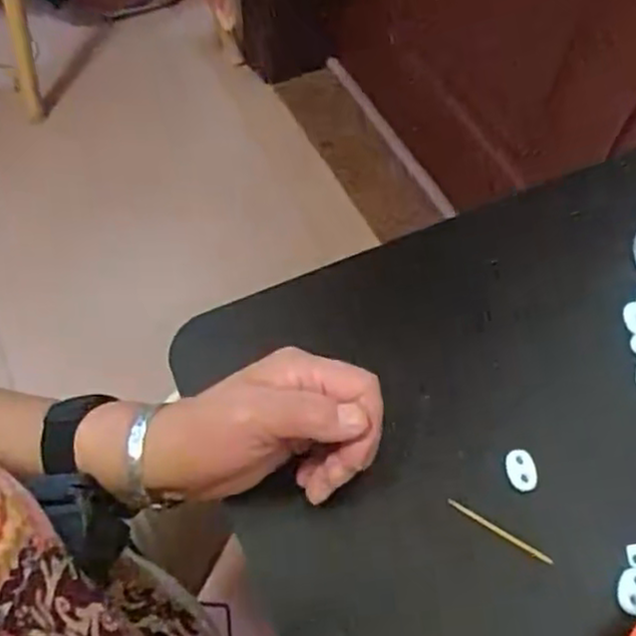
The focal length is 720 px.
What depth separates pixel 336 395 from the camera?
0.353m

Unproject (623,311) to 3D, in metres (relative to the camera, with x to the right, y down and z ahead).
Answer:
(0.197, -0.004, 0.458)

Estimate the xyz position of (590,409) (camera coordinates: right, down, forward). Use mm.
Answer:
(167, 56, 440)

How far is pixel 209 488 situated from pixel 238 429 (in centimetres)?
5.5

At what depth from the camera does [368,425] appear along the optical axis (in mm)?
351

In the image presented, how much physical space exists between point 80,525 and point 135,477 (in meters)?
0.033

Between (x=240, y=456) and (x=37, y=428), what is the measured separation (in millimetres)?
125

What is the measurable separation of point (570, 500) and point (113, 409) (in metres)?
0.265

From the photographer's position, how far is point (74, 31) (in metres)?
1.716

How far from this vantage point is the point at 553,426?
44.2cm

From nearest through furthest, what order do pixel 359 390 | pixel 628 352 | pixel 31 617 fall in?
pixel 31 617, pixel 359 390, pixel 628 352

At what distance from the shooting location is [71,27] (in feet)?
5.639

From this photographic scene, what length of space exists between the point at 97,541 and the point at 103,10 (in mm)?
1668

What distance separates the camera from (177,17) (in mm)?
1680

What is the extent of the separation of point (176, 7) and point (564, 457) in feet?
5.182

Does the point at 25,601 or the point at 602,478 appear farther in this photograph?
the point at 602,478

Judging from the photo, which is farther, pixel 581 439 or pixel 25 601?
pixel 581 439

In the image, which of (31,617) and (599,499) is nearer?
(31,617)

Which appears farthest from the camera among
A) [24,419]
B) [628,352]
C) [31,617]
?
[628,352]

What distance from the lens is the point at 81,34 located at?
1738mm

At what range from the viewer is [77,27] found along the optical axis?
5.561 feet

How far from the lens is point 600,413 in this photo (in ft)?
1.436

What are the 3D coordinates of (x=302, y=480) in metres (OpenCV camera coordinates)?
(-0.008, 0.086, 0.387)
